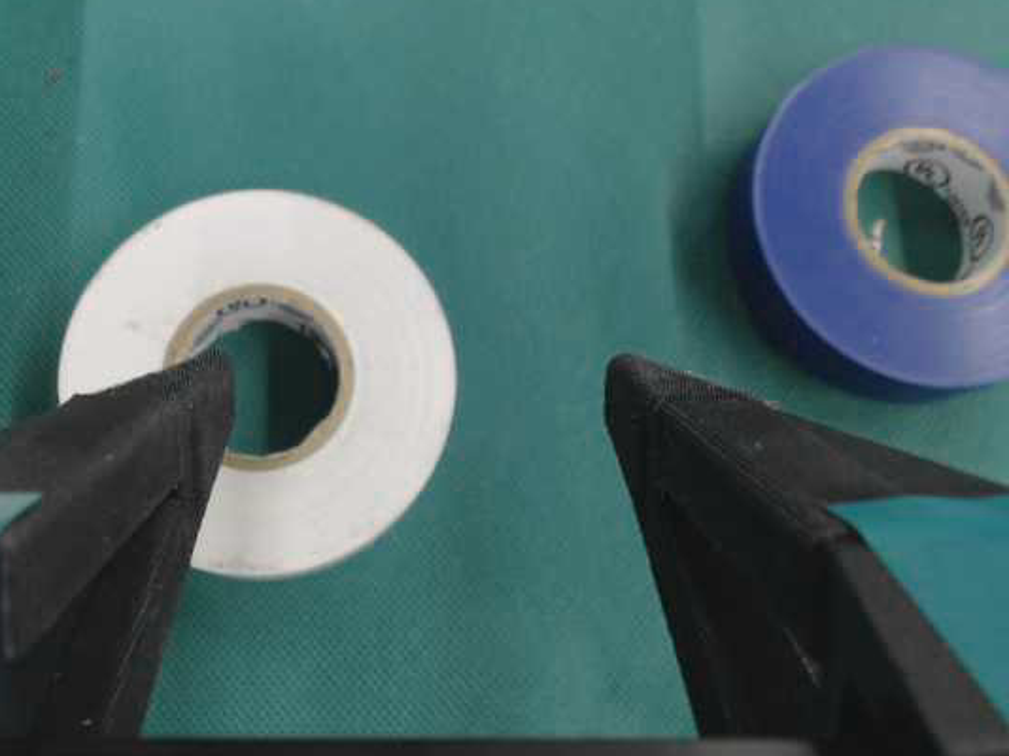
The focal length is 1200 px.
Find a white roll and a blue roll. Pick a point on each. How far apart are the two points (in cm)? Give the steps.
White roll: pixel (235, 259), depth ≈ 23.4 cm
Blue roll: pixel (923, 114), depth ≈ 25.0 cm
Gap across the image ≈ 14.5 cm
Depth gap = 25.0 - 23.4 = 1.6 cm
Total distance = √(gap across the image² + depth gap²) = √(14.5² + 1.6²) = 14.6 cm
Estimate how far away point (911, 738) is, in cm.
8.5
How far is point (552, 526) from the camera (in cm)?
24.4
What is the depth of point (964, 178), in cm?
25.3
